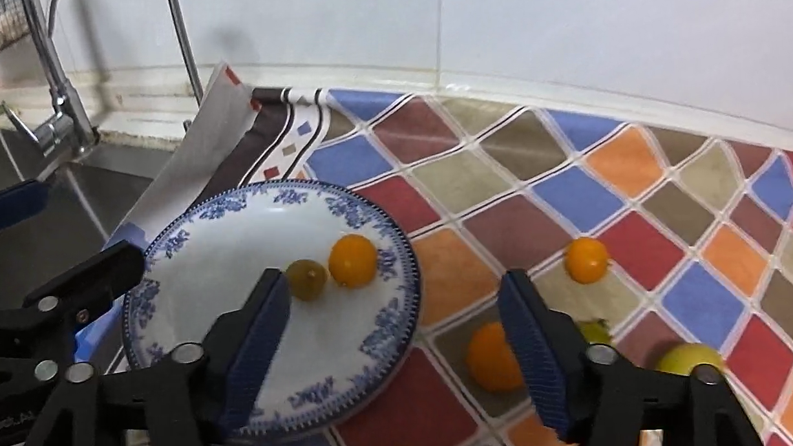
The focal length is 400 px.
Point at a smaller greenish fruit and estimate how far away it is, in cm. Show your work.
Pixel: (306, 278)
Edge pixels: (298, 300), (312, 259)
Size in pixels = √((312 - 298)² + (300 - 259)²) = 43 px
Real size ≈ 2.9 cm
Depth = focal length × real size / size in pixels = 400 × 2.9 / 43 = 27.0 cm
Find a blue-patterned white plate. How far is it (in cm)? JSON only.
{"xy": [389, 304], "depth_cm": 24.6}
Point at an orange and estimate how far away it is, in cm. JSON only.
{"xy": [352, 260], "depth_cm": 25.5}
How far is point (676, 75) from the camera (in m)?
0.328
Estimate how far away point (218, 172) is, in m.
0.370
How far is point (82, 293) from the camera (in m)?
0.091
